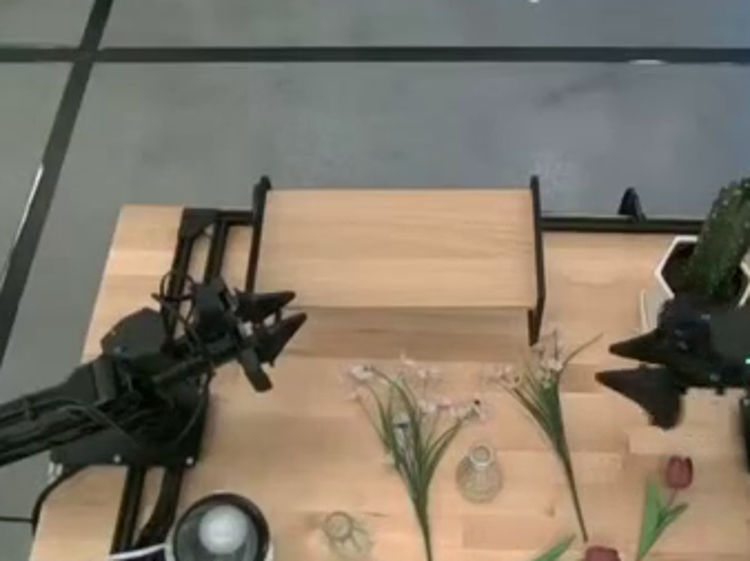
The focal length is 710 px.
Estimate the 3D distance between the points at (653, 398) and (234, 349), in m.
0.514
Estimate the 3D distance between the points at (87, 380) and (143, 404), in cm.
7.6
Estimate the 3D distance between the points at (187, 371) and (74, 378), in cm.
13.4
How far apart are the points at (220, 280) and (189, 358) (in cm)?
12.1
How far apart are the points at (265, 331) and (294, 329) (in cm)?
4.0
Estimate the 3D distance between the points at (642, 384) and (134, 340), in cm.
57.0
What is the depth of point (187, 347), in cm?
87.8
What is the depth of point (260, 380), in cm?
86.0
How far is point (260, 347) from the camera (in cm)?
87.3
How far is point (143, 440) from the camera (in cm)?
95.7
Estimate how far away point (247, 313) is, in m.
0.941
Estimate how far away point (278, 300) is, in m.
0.944
